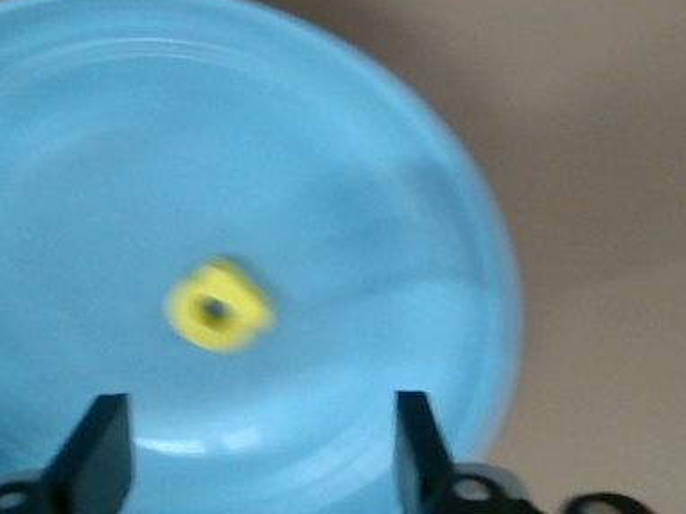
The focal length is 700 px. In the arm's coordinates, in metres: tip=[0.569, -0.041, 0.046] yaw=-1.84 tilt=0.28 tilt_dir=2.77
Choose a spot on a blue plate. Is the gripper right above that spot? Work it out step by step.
Blue plate: at (11, 194)
Going straight down, the gripper lands at: (277, 306)
Error right in the picture ≈ -0.075 m
Error up in the picture ≈ 0.038 m
Picture right, in the arm's axes = (cos(yaw), sin(yaw)) = (cos(-1.84), sin(-1.84)) = (-0.266, -0.964)
Picture up, in the arm's axes = (-sin(yaw), cos(yaw)) = (0.964, -0.266)
Move = error right × picture right + error up × picture up = -0.075 × (-0.266, -0.964) + 0.038 × (0.964, -0.266) = (0.057, 0.062) m
Target = tip + move = (0.569, -0.041) + (0.057, 0.062) = (0.626, 0.021) m
Length of the move = √(0.057² + 0.062²) = 0.084 m
Lined up (within 0.02 m)? 0.084 ≥ 0.02, so no
